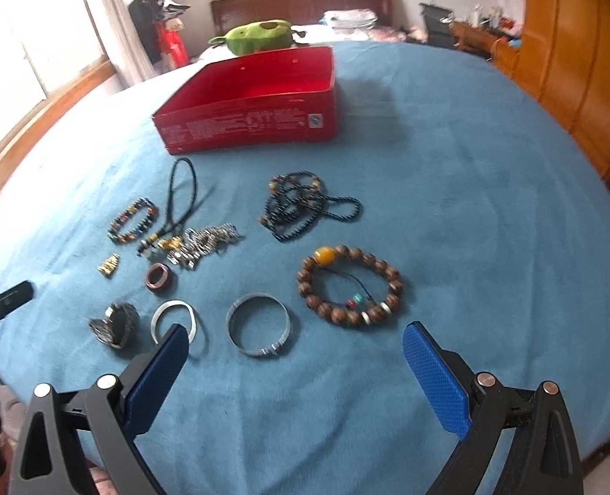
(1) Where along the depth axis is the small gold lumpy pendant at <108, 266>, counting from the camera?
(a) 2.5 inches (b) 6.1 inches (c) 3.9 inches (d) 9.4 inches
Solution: d
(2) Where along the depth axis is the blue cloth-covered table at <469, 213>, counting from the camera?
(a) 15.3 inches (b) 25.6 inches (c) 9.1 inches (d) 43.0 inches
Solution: c
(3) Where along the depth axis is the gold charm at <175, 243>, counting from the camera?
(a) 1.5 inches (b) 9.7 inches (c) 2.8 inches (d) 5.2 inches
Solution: b
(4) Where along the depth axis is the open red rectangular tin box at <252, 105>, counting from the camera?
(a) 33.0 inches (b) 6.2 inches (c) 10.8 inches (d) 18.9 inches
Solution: c
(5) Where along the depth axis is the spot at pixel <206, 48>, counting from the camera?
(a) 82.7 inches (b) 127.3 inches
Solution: a
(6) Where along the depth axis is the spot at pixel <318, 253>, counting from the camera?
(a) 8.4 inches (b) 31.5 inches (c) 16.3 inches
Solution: a
